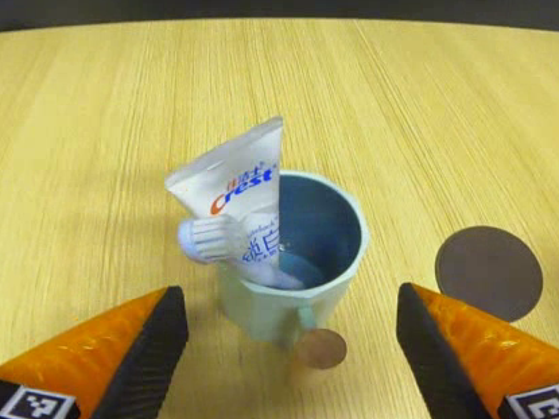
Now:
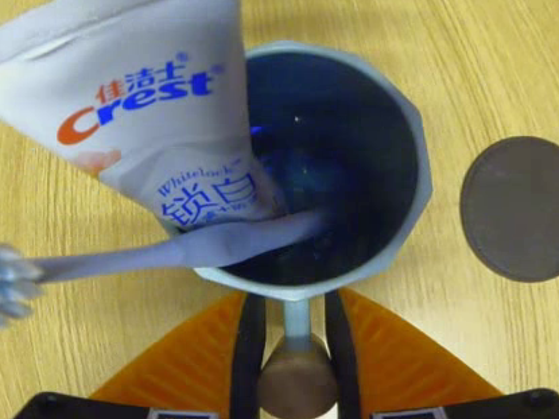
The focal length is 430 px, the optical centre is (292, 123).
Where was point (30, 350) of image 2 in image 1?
out of view
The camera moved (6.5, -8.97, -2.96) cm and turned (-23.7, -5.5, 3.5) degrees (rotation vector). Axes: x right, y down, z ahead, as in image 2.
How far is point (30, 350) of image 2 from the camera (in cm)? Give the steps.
In image 1: out of view, so can't triangulate
Depth by eye ~ 19.2 cm
